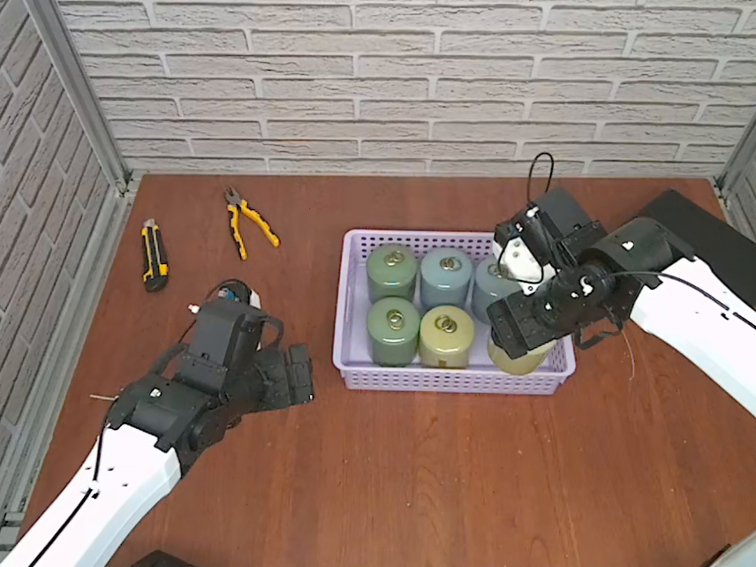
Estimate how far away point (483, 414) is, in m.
0.936
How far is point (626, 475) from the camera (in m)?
0.880
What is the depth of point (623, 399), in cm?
95.3
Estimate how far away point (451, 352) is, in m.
0.910
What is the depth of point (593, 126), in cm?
118.2
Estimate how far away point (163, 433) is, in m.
0.527
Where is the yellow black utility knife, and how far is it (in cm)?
(155, 273), 106.8 cm
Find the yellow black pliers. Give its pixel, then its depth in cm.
(237, 205), 116.3 cm
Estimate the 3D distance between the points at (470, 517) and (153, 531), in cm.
41.4
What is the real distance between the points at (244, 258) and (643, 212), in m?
0.698
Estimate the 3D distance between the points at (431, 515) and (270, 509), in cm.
21.3
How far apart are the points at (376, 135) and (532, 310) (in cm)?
58.9
